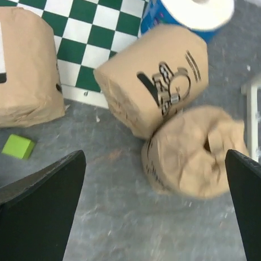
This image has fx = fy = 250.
(1) How far is it, along the gripper's heading, from the fingertips to the crumpled-top tan roll located at x=194, y=151? (in mm)
Solution: 55 mm
(2) Is the gripper pointing at the black drawing located at x=158, y=86 tightly enough, meaning within 30 mm?
Solution: no
(3) Hey, is the small green block located at x=18, y=146 within 160 mm of your fingertips right now?
Solution: no
(4) Compute the distance from the fingertips to the labelled tan roll located at x=0, y=75. (in mm)
Solution: 194 mm
(5) How far does the hand have to reach forward to get level with the black drawing located at x=158, y=86? (in mm)
Solution: 130 mm
